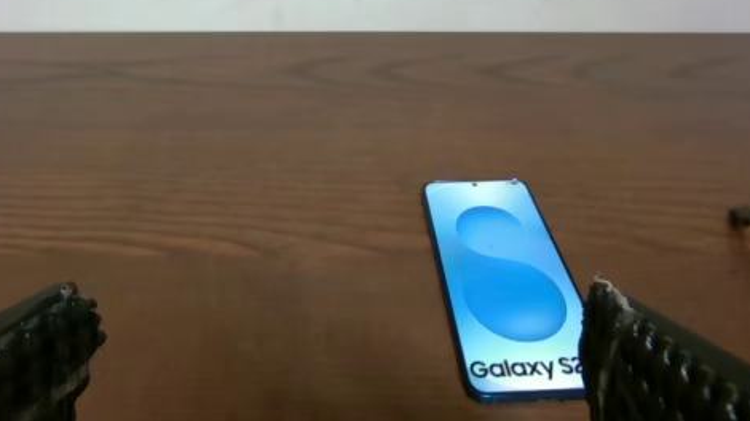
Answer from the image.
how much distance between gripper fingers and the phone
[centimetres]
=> around 22.0 cm
